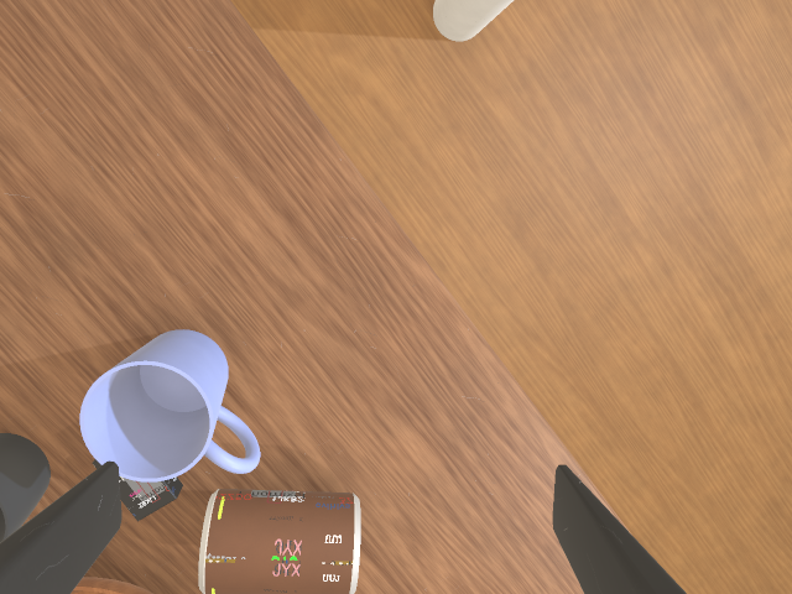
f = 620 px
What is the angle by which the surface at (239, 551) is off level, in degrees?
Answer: ~23°
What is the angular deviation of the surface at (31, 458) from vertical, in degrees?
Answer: ~5°
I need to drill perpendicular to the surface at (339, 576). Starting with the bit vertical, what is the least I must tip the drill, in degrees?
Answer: ~2°
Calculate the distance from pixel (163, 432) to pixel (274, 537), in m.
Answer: ~0.107 m
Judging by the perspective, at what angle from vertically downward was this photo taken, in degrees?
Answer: ~13°
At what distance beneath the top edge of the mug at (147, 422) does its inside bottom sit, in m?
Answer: ~0.093 m
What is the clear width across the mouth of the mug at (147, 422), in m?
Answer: ~0.073 m
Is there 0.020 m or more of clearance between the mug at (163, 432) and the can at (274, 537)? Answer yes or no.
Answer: Yes
